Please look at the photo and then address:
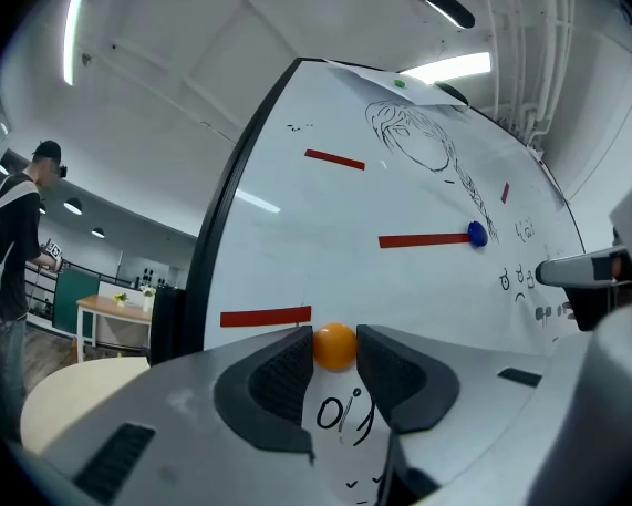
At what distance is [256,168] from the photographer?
0.148 m

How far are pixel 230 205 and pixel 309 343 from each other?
0.126 metres

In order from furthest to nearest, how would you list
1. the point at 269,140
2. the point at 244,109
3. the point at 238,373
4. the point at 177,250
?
1. the point at 177,250
2. the point at 244,109
3. the point at 269,140
4. the point at 238,373

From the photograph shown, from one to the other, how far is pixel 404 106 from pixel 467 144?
138 millimetres

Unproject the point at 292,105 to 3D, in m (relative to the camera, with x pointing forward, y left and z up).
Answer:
(0.190, 0.037, 0.209)

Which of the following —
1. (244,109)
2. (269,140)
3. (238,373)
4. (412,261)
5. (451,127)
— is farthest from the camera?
(244,109)

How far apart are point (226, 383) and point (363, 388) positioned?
0.093 metres

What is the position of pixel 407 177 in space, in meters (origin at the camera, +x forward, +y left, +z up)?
(0.155, -0.099, 0.082)

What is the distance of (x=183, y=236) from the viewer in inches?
120.54

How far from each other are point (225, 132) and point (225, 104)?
466 mm

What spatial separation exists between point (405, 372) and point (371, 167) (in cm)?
17.4

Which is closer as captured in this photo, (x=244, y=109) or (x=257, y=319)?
(x=257, y=319)

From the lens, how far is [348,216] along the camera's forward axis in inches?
5.35

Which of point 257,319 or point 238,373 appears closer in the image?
point 238,373

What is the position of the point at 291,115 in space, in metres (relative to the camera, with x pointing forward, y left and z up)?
(0.180, 0.035, 0.179)

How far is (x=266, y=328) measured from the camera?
0.352 ft

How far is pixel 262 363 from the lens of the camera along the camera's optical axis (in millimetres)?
63

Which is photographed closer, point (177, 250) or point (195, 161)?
point (195, 161)

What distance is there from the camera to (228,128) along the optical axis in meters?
2.149

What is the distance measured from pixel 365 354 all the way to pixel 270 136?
227 mm

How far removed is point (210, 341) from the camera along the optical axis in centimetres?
10.2

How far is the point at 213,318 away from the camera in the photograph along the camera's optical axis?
10.7 centimetres

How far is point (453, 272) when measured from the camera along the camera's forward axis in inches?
4.88
